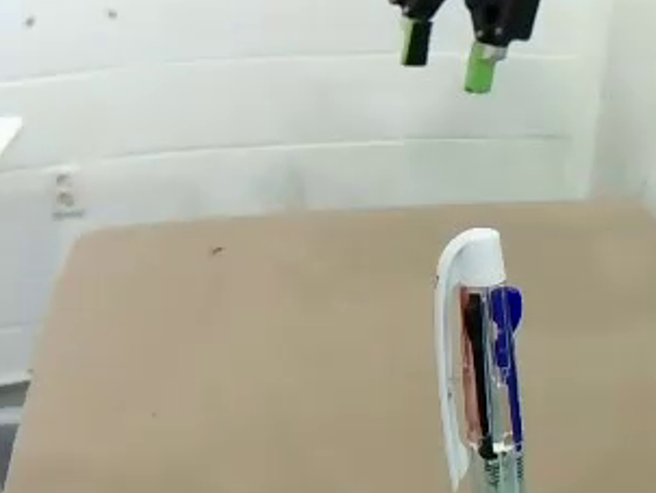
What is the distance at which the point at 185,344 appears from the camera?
0.580m

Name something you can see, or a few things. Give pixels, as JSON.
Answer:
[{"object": "pen", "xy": [483, 368]}]

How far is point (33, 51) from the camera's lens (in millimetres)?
1567

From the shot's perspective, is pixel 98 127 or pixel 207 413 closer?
pixel 207 413

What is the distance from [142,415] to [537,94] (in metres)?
1.443

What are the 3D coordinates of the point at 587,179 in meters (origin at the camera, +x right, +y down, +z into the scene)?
(0.605, -0.168, 1.786)

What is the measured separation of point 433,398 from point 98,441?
0.223 metres

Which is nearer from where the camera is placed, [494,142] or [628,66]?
[628,66]

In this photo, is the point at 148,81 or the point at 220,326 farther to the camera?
the point at 148,81

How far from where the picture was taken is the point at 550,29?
1655 millimetres

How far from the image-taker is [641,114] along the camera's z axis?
5.664ft

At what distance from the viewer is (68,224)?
1.756 meters

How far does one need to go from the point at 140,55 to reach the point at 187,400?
1.242 m

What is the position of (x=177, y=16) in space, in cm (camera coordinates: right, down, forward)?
(-32.3, -48.0, 158.5)

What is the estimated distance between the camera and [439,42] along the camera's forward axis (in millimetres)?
1680

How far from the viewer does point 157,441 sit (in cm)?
48.4

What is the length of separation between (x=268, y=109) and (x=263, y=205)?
228mm

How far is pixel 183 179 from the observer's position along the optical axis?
175.2cm
